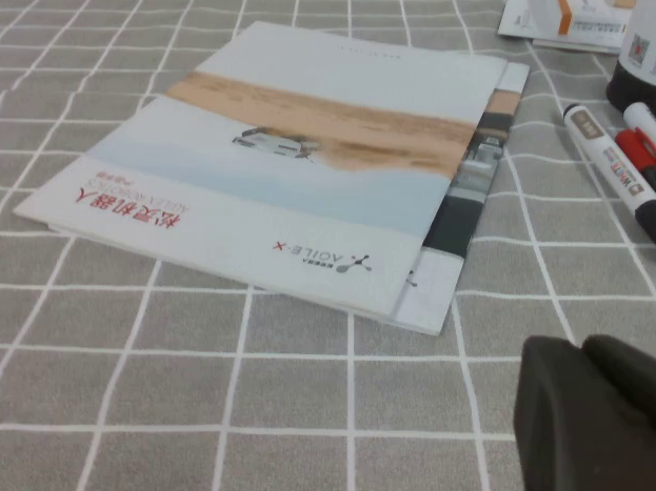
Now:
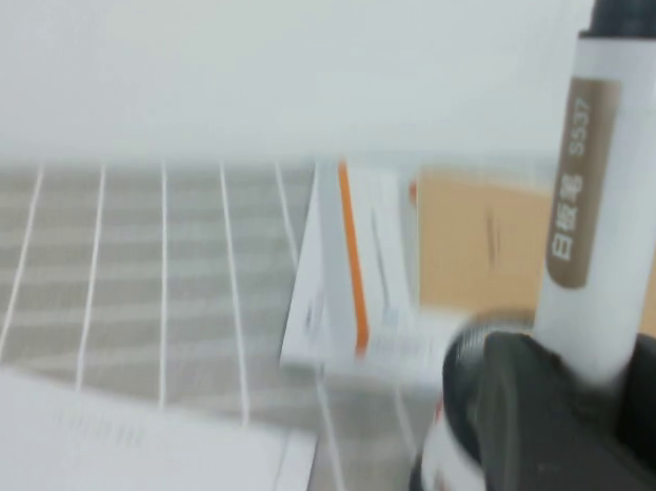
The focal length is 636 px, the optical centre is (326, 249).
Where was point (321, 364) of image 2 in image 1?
[530, 38]
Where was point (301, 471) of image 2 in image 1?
[519, 78]
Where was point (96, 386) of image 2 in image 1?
[362, 39]
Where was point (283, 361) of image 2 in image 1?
[500, 33]
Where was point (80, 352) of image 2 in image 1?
[348, 26]
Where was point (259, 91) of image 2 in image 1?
out of view
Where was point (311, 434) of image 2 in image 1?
[525, 64]
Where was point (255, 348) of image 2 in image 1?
[477, 30]
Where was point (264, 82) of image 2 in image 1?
out of view
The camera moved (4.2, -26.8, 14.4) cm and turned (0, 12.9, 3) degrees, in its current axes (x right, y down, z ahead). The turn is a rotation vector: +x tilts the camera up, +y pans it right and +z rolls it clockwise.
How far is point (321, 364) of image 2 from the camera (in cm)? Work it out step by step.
In image 1: (530, 38)
Lens distortion: small
With the camera's turn undone = (530, 38) rotated by (0, -12.9, -3) degrees = (370, 41)
Parallax in y = 41 - 364 = -323 px
Pixels from centre = 41 - 249 = -208 px
Depth = (focal length * move down - pixels from centre * move ahead) / parallax = (636 * (-26.8) - (-208) * 14.4) / (-323) = (-17044.8 - (-2995.2)) / (-323) = -14049.6 / (-323) = 43.5 cm
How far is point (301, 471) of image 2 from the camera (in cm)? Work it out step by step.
In image 1: (519, 78)
Lens distortion: small
With the camera's turn undone = (519, 78) rotated by (0, -12.9, -3) degrees = (362, 79)
Parallax in y = 79 - 471 = -392 px
Pixels from centre = 79 - 249 = -170 px
Depth = (focal length * move down - pixels from centre * move ahead) / parallax = (636 * (-26.8) - (-170) * 14.4) / (-392) = (-17044.8 - (-2448)) / (-392) = -14596.8 / (-392) = 37.2 cm
